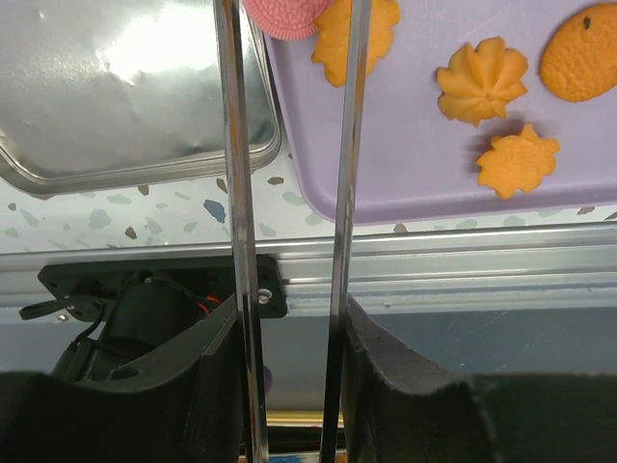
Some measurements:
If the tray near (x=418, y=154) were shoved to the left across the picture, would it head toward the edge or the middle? the middle
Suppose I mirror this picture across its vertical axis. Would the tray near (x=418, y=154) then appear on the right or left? left
